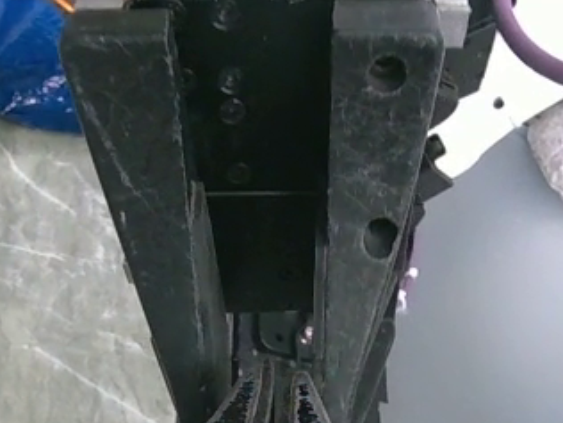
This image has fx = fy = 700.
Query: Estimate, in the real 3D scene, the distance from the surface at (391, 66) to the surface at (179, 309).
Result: 6.5 cm
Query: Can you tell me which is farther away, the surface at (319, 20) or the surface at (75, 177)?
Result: the surface at (75, 177)
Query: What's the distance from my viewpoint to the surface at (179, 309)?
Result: 14.7 cm
